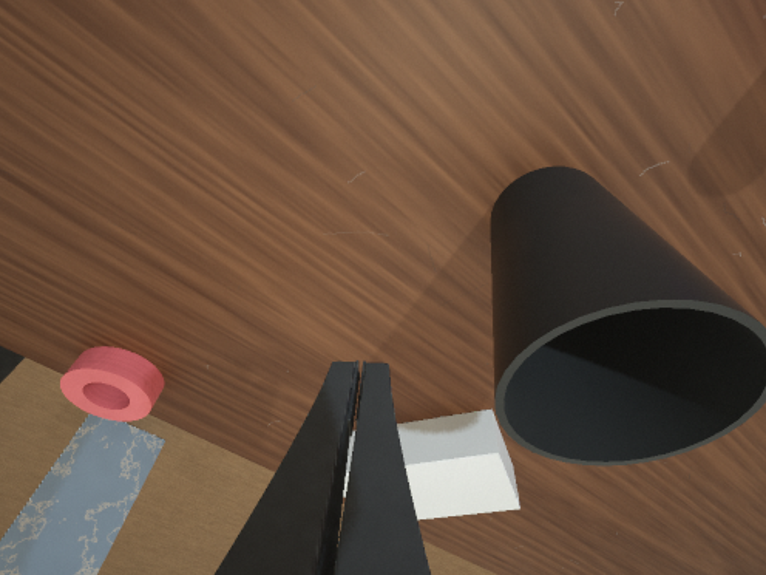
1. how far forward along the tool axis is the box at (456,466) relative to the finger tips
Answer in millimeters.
94 millimeters
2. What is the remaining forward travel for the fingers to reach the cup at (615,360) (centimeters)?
5.9 centimeters
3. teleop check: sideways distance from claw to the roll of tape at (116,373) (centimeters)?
left 18.7 centimeters
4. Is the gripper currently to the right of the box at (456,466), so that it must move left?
no
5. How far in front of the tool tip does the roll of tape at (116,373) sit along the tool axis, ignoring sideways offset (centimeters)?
11.3 centimeters
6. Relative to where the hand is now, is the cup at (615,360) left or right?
right
